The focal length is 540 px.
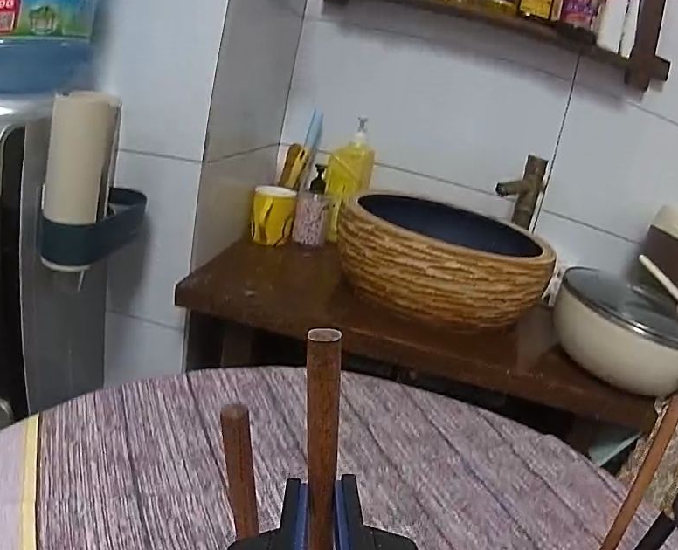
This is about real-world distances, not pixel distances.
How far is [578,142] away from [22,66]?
104.7cm

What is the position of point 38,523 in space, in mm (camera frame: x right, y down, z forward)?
(-227, 180, 325)

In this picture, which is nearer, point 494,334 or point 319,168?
point 494,334

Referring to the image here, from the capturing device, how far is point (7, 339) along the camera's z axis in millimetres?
656

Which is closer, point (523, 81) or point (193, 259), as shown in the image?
point (193, 259)

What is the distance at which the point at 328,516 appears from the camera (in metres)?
0.114

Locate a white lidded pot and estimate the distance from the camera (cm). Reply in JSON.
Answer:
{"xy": [633, 328], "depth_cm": 70.2}

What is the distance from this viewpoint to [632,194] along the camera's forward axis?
1.068 meters

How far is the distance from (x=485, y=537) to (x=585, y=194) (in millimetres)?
887

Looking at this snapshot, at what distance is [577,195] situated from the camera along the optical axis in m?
1.095

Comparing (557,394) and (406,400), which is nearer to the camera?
(406,400)

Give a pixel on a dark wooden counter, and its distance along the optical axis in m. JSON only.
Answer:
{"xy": [266, 285], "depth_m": 0.873}

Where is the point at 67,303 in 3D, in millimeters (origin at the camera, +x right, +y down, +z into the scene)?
(-432, 34, 779)

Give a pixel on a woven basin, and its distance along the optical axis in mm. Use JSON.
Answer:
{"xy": [446, 258], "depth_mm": 754}

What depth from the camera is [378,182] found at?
1.166 meters

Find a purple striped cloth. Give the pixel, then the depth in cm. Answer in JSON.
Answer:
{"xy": [494, 468], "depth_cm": 52.0}

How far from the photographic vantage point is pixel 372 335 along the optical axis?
2.527ft

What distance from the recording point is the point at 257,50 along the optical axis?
0.892 meters

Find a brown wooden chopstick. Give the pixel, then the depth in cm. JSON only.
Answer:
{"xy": [321, 415], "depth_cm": 10.7}

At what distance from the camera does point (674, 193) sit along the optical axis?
1.046 m

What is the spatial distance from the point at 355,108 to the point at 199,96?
0.438m

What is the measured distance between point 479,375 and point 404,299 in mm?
161
